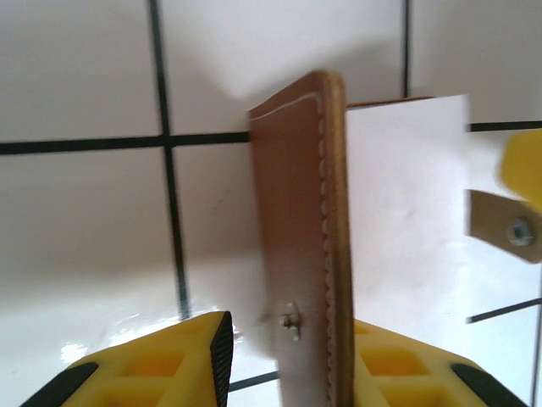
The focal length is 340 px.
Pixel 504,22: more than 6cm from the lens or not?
Yes
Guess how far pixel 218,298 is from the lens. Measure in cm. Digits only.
12.9
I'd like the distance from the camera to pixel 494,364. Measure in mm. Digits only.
188
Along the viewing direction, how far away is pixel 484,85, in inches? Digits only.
6.1
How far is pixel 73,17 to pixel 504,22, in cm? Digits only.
17.9
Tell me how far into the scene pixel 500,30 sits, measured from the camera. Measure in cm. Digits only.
15.4
